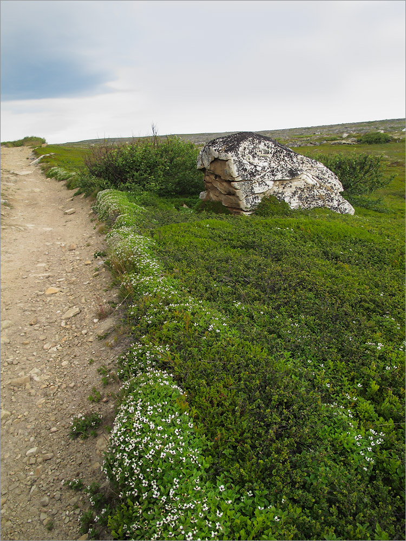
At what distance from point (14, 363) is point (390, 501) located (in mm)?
8080

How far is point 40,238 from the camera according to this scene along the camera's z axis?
14.9 meters

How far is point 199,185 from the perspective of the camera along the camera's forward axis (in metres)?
20.8

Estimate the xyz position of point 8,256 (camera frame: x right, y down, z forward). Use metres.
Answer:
(-8.24, -0.61, 12.78)

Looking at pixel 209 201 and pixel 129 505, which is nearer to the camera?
pixel 129 505

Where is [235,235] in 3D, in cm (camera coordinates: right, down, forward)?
(134, -146, 1236)

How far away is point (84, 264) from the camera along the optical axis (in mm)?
12180

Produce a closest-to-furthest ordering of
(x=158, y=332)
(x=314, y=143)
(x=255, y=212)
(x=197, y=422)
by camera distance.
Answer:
(x=197, y=422) → (x=158, y=332) → (x=255, y=212) → (x=314, y=143)

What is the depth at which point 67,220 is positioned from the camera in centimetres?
1748

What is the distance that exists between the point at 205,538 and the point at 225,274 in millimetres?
6729

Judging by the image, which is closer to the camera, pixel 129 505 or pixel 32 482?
pixel 129 505

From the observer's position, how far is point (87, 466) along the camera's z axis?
5.22m

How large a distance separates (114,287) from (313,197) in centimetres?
1278

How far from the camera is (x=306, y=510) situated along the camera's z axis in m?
4.05

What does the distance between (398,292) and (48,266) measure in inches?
487

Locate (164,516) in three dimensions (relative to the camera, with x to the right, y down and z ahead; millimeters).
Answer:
(-481, 3066, 3744)

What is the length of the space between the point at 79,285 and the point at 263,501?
8827mm

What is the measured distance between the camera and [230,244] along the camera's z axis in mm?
11734

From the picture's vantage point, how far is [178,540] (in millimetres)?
3514

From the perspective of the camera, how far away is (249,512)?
3.96 metres

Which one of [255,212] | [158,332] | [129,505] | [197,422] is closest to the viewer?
[129,505]

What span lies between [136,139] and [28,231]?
1326cm

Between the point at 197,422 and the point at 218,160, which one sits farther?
the point at 218,160
